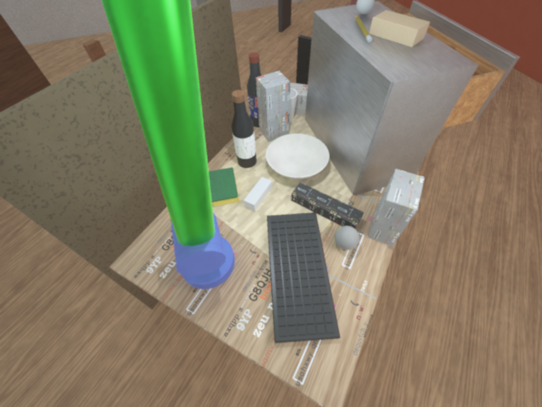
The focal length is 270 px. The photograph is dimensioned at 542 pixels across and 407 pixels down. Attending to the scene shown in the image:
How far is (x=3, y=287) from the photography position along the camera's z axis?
1382 millimetres

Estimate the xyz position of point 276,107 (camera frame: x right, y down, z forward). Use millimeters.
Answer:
(17, -287, 813)

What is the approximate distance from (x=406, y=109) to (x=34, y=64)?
2.583 metres

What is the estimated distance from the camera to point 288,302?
1.883 feet

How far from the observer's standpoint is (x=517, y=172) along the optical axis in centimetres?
174.1

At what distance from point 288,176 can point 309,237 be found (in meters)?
0.183

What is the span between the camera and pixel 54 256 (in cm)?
147.7

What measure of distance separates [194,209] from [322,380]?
1.287ft

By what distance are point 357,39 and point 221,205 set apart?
516 mm

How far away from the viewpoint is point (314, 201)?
0.709m

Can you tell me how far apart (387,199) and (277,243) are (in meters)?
0.267

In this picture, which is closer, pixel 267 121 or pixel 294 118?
pixel 267 121

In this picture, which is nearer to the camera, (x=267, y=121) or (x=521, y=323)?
(x=267, y=121)

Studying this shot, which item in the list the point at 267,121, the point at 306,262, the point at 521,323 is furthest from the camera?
the point at 521,323

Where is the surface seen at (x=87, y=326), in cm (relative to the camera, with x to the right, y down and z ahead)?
(-84.8, 56.9, 125.7)

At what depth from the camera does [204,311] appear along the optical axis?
0.585 meters

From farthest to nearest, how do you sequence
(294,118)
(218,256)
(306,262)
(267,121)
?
(294,118) > (267,121) > (306,262) > (218,256)

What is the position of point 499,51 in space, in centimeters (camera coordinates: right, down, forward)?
(48.6, -32.2, 57.7)

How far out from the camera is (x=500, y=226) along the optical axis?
1.512 m

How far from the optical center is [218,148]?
126.8cm

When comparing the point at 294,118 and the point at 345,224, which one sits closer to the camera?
the point at 345,224

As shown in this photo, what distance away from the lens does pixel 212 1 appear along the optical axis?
0.904 metres

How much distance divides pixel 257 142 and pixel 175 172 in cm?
57.7
